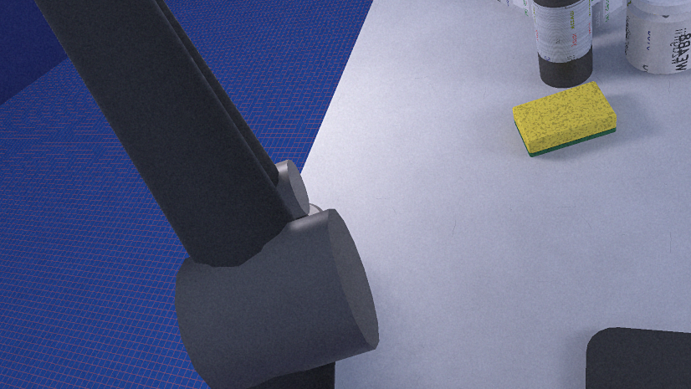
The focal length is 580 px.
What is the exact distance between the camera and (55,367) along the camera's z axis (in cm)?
184.2

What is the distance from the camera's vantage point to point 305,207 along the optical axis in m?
0.599

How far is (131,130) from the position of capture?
9.33 inches

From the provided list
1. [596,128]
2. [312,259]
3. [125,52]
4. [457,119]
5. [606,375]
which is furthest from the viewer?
[457,119]

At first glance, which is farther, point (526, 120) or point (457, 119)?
point (457, 119)

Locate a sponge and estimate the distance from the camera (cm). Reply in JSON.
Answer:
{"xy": [564, 119], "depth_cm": 62.8}

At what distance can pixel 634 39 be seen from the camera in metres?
0.639

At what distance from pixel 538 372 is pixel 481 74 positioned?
1.299 ft

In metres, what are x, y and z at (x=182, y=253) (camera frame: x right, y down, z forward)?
(-0.547, 0.200, 1.960)

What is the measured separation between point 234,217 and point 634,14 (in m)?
0.560

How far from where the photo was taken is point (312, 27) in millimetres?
2535

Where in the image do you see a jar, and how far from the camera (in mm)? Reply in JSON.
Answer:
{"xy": [662, 25], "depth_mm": 599}

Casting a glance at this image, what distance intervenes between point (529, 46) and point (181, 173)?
24.81 inches

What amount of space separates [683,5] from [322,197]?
43.3cm

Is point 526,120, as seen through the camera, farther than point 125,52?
Yes

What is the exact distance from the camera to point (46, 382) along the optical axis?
181.7 cm

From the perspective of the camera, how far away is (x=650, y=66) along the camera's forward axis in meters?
0.646

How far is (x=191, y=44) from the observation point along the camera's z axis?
1.483ft

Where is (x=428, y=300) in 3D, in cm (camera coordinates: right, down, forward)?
(8.3, 10.6, 57.9)
